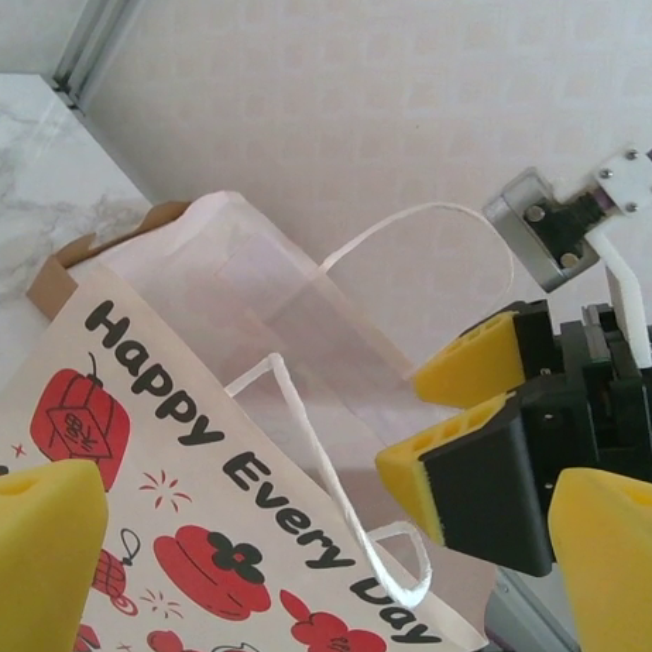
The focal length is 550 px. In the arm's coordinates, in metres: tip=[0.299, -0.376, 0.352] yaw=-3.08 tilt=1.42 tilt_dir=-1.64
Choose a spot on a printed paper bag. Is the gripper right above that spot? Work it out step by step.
Printed paper bag: pixel (230, 562)
Where the gripper would land: below the picture
Gap right in the picture ~ 0.061 m
Gap up in the picture ~ 0.056 m
Picture right, in the arm's axes = (cos(yaw), sin(yaw)) = (cos(-3.08), sin(-3.08)) = (-0.998, -0.062)
Picture up, in the arm's axes = (-sin(yaw), cos(yaw)) = (0.062, -0.998)
Move = gap right * picture right + gap up * picture up = 0.061 * (-0.998, -0.062) + 0.056 * (0.062, -0.998) = (-0.057, -0.060) m
Target = tip + move = (0.299, -0.376) + (-0.057, -0.060) = (0.242, -0.436) m
Distance to move = sqrt((-0.057)**2 + (-0.060)**2) = 0.083 m
Lined up (within 0.02 m)? 0.083 >= 0.02, so no
